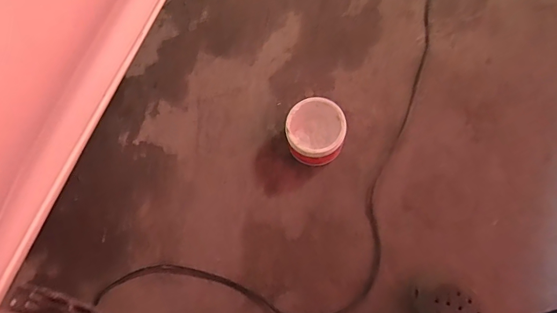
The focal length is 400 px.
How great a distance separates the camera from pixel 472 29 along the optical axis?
0.789 meters

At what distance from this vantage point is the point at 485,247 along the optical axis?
0.684 meters

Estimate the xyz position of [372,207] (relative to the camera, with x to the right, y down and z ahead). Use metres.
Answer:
(0.169, 0.092, 0.714)

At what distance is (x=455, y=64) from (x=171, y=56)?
0.574m

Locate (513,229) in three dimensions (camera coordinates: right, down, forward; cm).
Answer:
(39.6, 12.2, 66.9)

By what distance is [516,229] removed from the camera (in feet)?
2.195

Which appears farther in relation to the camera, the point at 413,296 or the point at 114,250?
the point at 114,250

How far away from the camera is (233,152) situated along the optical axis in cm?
77.7

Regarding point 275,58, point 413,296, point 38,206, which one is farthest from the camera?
point 275,58

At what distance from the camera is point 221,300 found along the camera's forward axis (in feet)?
2.276

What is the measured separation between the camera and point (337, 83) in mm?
786

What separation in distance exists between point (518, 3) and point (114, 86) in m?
0.677

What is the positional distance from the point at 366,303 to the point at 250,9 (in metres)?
0.617

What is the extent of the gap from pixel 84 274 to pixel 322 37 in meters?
0.645

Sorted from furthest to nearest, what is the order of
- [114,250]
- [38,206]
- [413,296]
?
1. [114,250]
2. [413,296]
3. [38,206]

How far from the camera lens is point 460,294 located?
61.1 centimetres

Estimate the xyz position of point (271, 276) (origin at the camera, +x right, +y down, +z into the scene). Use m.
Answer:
(-0.012, 0.212, 0.704)

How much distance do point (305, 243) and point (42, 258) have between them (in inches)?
19.12

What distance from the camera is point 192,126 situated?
0.793 metres

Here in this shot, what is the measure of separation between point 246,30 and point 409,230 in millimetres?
510

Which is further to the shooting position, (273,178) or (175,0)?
(175,0)

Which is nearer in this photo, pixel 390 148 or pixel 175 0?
pixel 390 148

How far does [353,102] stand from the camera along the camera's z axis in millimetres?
781
